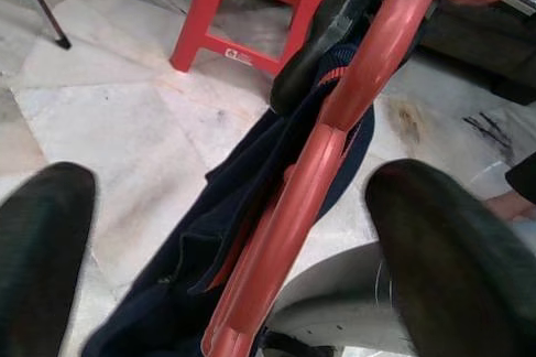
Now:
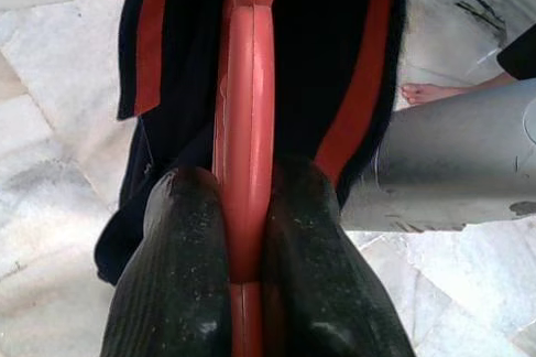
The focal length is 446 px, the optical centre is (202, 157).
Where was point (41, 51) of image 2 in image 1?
[66, 128]
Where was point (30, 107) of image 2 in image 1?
hidden
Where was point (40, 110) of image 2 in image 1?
hidden
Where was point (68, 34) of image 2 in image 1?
[94, 115]
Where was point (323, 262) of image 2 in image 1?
on the gripper
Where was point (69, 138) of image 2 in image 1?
hidden
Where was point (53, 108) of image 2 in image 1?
hidden
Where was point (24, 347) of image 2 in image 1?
out of view
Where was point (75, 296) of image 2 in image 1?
out of view
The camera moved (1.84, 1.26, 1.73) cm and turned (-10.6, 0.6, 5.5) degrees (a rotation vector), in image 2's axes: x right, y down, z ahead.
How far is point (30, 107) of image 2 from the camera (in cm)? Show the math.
Same point in image 1: hidden, so can't triangulate
Estimated depth ≈ 91.1 cm
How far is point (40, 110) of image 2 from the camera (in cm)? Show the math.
Same point in image 1: hidden, so can't triangulate
Estimated depth ≈ 91.2 cm
